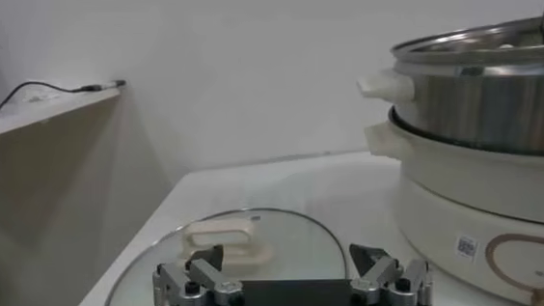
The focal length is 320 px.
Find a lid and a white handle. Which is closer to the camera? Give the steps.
Lid: at (294, 249), depth: about 40.1 cm
White handle: at (389, 87), depth: about 29.6 cm
Compare the depths: 29.6 < 40.1
Answer: white handle
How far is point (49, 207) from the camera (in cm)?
78.4
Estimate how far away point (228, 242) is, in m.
0.364
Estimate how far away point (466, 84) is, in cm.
23.6
